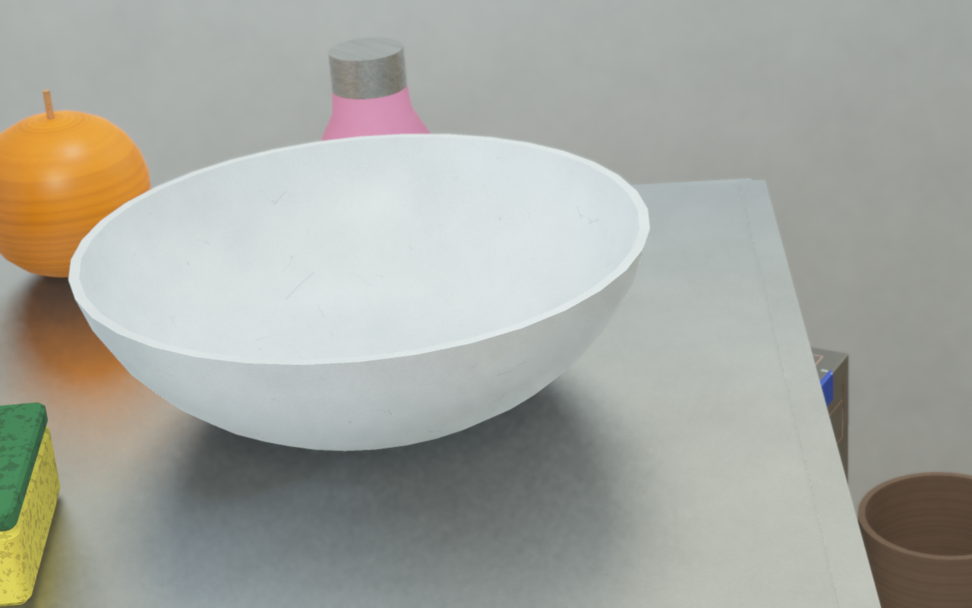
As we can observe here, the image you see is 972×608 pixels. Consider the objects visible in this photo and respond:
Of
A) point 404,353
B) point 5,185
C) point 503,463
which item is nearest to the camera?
point 404,353

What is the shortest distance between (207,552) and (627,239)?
159 millimetres

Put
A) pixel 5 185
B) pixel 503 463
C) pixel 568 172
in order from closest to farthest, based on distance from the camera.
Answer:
pixel 503 463 → pixel 568 172 → pixel 5 185

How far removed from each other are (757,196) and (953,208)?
508 mm

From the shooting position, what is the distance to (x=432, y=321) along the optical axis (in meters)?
0.641

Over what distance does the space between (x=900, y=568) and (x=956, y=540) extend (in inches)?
2.86

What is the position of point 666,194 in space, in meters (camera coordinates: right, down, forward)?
(0.067, -0.041, 0.738)

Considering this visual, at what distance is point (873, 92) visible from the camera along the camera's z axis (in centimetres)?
118.0

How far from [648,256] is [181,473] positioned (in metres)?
0.196

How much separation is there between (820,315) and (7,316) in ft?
2.228

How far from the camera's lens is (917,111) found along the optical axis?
3.870 feet

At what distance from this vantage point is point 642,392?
59.5cm

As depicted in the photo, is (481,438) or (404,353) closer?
(404,353)

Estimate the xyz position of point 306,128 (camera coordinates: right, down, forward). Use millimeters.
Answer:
(-114, -111, 1257)

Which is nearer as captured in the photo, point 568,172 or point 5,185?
point 568,172

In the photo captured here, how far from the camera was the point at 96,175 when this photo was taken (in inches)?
26.70

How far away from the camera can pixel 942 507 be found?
0.886m

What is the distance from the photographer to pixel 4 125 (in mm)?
1295

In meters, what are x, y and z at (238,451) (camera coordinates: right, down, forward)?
(-0.072, 0.043, 0.580)

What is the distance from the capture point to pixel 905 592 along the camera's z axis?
32.74 inches

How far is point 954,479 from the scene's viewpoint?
878 mm

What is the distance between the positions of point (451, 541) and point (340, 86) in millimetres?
300
